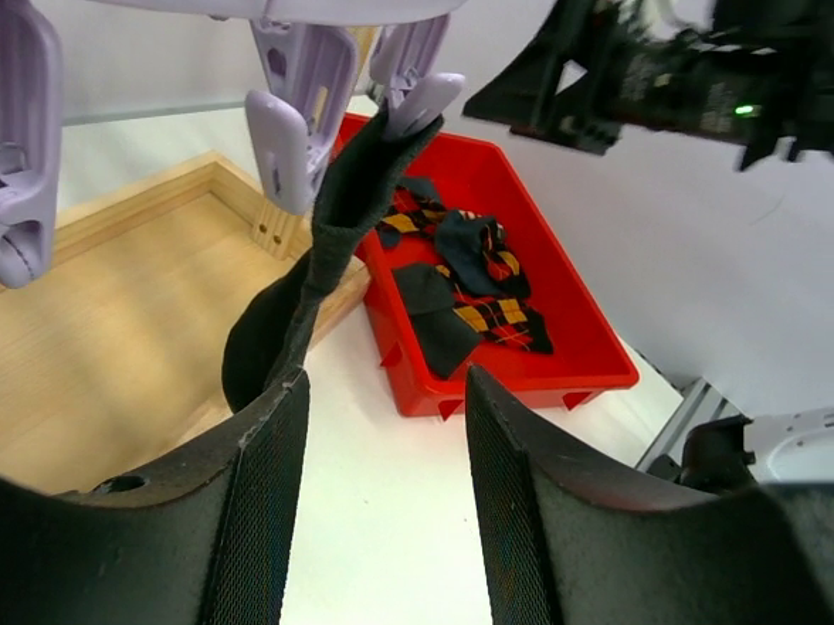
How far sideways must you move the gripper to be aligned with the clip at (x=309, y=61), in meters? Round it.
0.02 m left.
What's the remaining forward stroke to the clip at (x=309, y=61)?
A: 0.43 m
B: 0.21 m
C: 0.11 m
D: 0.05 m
D: 0.05 m
